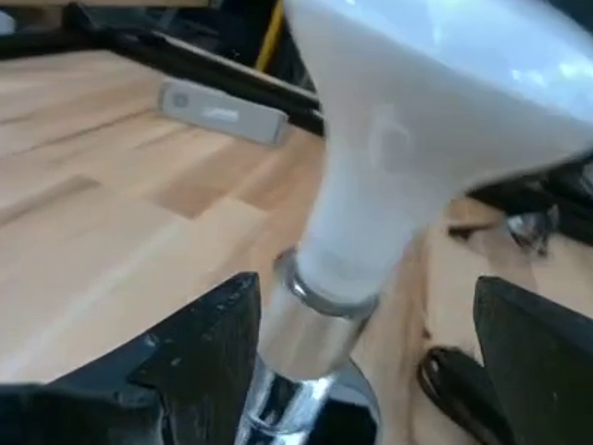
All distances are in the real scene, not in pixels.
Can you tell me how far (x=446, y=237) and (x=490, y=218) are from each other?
3.73 inches

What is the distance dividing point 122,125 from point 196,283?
0.631 feet

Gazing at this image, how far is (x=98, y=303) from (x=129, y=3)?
59.8 centimetres

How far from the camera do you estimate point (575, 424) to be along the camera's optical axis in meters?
0.067

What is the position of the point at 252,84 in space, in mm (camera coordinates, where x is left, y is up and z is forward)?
(47, 149, 522)

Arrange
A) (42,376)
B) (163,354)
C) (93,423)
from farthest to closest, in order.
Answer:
(42,376) > (163,354) > (93,423)

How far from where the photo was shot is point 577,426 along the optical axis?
0.220 feet

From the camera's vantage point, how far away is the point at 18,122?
0.347m

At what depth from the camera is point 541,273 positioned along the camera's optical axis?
1.262 ft

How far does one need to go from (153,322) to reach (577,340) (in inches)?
7.66

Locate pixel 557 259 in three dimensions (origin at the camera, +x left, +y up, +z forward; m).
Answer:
(-0.231, -0.033, 0.421)

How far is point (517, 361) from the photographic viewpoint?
0.083 meters

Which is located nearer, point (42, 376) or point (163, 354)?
point (163, 354)

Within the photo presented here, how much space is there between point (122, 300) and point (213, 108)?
227 millimetres

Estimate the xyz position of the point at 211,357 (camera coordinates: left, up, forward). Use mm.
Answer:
(13, -21, 75)

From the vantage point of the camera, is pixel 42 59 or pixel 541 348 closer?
pixel 541 348

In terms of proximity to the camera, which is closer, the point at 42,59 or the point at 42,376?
the point at 42,376

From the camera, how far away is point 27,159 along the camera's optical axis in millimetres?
310

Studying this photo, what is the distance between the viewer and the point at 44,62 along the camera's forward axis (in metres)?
0.461

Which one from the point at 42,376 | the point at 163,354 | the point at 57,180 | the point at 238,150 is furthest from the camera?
the point at 238,150

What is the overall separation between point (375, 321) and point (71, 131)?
256 mm

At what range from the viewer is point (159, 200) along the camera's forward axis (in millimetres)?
314

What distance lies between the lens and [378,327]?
0.867ft
